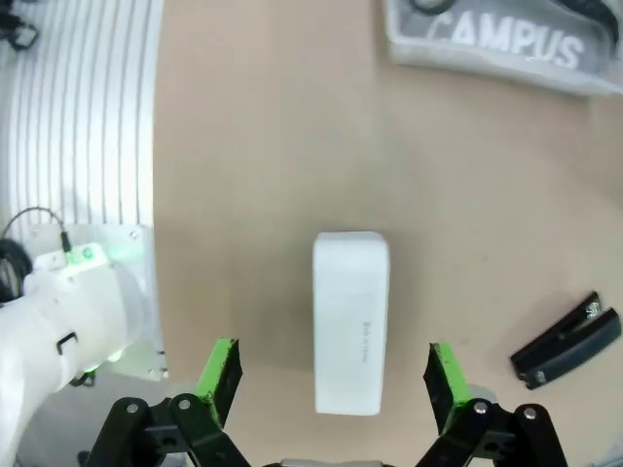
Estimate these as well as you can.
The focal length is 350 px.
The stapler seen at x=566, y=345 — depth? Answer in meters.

The depth is 0.246 meters.

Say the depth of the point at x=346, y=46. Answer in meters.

Close to 0.261 meters.

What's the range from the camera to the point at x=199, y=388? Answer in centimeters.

The camera is 11.1 centimeters from the point at x=199, y=388.

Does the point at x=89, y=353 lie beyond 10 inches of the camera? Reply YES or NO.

YES.

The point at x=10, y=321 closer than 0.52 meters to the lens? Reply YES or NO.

YES.

